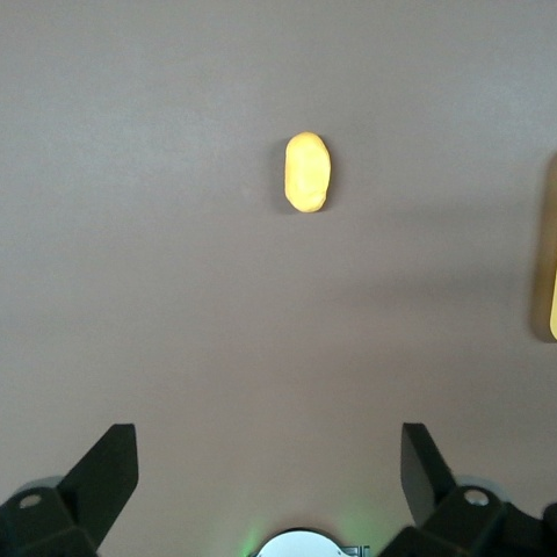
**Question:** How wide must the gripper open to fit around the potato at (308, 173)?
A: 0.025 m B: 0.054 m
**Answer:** B: 0.054 m

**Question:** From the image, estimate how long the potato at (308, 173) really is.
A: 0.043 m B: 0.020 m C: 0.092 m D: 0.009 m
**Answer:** C: 0.092 m

